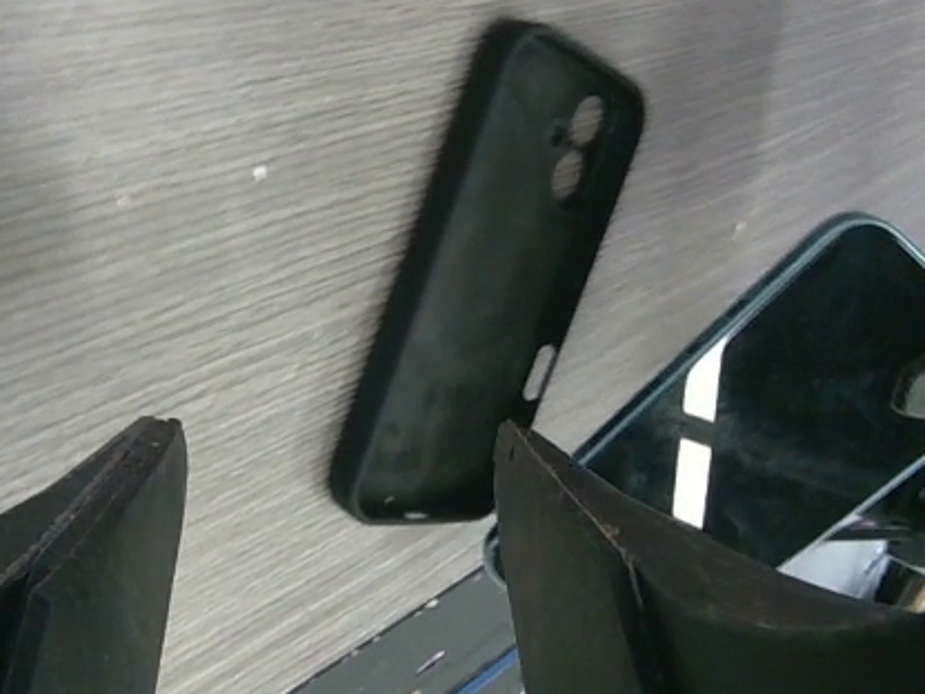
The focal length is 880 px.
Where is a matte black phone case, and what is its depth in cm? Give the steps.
Position in the image: (492, 281)
Edges: (408, 522), (575, 43)
Apparent size = √((575 - 408)² + (522 - 43)²) = 507 px
Actual size ≈ 15.5 cm
Distance from the camera = focal length × actual size / apparent size = 880 × 15.5 / 507 = 26.9 cm
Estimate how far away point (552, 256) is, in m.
0.284
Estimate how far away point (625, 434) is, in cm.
23.9
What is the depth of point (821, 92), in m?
0.378
